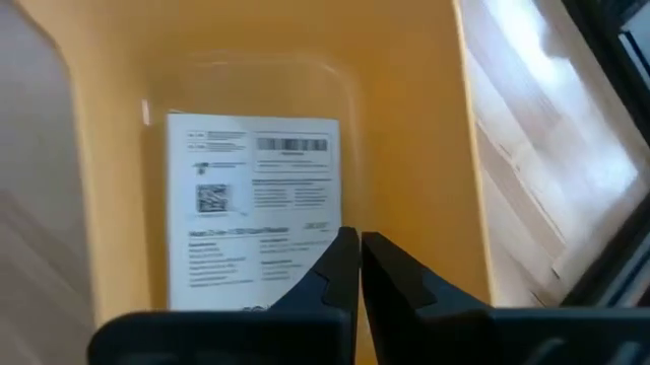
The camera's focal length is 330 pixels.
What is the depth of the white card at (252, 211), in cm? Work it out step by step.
Physical size ≈ 8.3 cm
Opposite edges: (168, 211), (340, 211)
Size in the image = 340 − 168 = 172 px
Distance from the camera = focal length × physical size / size in the image = 330 × 8.3 / 172 = 15.9 cm
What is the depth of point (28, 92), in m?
0.150
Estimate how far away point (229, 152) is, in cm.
15.9
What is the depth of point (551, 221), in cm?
23.9
